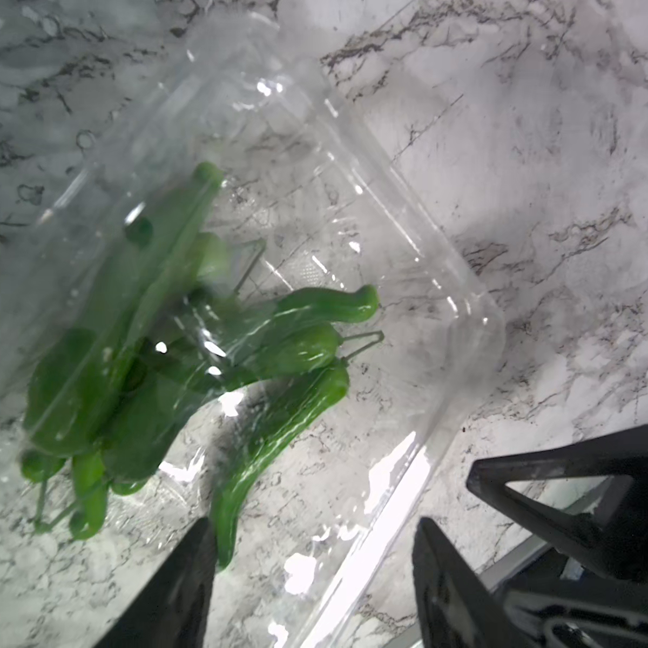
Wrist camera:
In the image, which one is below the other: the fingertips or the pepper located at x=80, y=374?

The fingertips

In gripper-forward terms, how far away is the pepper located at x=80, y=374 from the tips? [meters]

0.030 meters

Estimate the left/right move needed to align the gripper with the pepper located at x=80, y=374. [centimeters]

Left: 6.8 centimeters

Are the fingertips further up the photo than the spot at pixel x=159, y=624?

Yes

